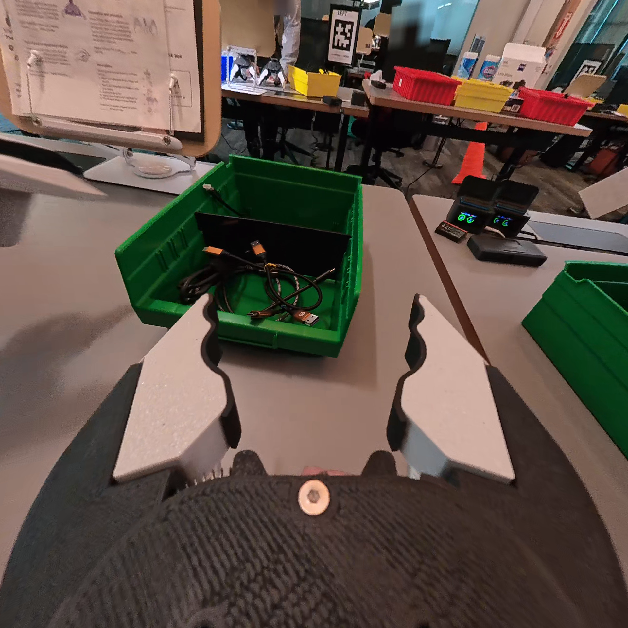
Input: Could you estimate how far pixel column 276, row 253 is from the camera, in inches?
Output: 14.2in
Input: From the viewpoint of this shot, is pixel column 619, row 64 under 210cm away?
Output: no
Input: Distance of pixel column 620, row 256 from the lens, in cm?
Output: 56.8cm
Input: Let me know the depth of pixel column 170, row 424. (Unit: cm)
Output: 6.6cm
